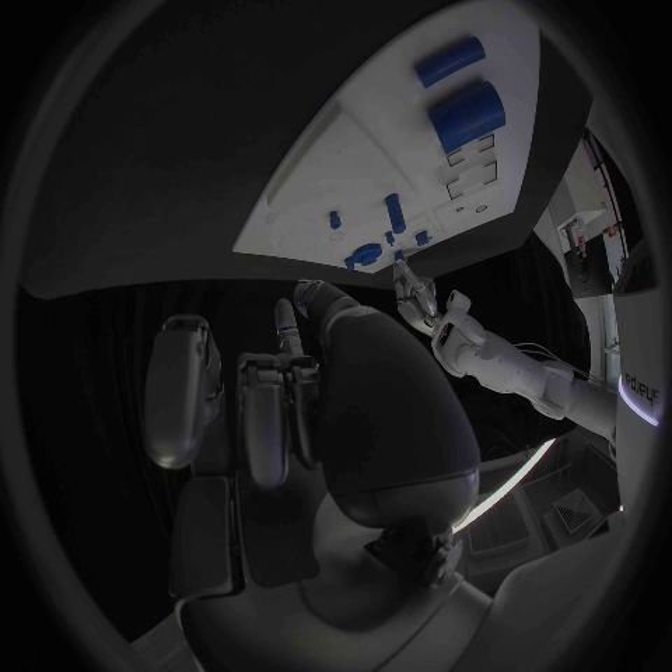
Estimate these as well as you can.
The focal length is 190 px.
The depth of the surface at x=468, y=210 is 25.1 centimetres.
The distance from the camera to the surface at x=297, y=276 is 42.2 centimetres.
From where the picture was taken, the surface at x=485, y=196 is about 21.0 centimetres away.
